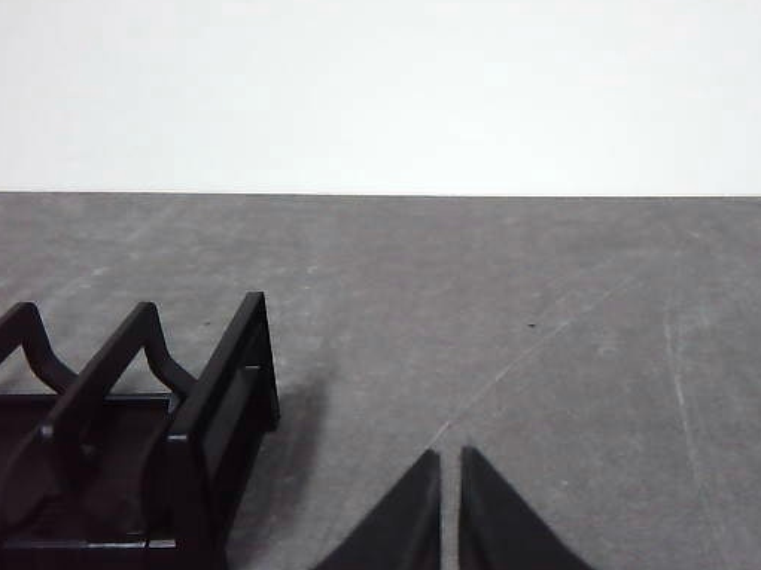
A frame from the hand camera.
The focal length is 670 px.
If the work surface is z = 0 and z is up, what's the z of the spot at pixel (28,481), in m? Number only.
0.020
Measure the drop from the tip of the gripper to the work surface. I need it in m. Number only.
0.142
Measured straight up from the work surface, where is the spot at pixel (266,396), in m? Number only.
0.023
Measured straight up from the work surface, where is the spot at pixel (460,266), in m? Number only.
0.000
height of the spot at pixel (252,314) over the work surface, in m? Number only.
0.073
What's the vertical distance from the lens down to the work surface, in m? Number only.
0.225
